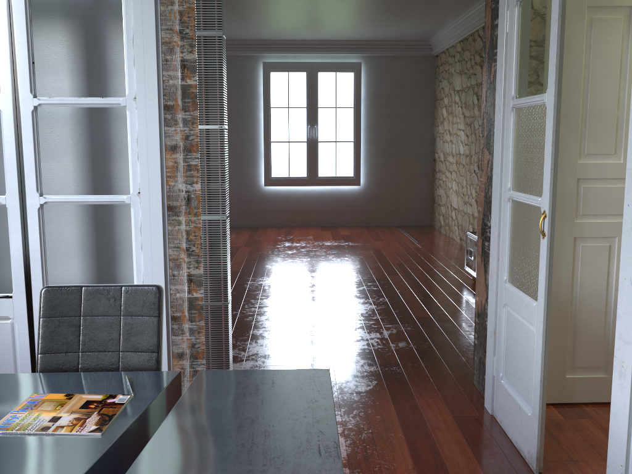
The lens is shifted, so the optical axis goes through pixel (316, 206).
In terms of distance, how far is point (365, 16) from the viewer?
6.98m

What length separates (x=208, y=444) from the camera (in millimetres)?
1390

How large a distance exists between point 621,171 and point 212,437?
243cm

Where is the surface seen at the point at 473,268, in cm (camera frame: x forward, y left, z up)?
(532, -154, -60)

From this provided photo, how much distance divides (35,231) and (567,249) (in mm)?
2604

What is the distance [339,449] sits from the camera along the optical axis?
1.36m

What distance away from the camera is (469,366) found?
3472 millimetres

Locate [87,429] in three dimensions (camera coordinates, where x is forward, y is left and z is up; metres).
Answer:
(1.45, 0.60, -0.59)

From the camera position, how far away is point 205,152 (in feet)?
7.84

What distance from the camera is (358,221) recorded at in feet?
30.0

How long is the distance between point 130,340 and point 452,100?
6.86 meters

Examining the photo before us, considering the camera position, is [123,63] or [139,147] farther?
[123,63]

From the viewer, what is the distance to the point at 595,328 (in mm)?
2912

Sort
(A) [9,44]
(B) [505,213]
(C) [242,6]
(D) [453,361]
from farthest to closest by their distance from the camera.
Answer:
(C) [242,6] → (D) [453,361] → (B) [505,213] → (A) [9,44]

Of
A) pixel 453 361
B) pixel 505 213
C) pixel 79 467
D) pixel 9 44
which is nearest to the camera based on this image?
pixel 79 467

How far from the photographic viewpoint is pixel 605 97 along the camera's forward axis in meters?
2.77

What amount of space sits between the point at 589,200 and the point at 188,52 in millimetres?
2116

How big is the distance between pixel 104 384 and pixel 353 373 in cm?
193

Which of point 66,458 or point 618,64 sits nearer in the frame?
point 66,458

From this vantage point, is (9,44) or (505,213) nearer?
(9,44)

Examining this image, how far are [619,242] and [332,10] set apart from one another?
4789 mm

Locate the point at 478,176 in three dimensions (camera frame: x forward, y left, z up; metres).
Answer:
(6.81, -2.03, 0.38)

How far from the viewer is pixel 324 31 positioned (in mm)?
7922
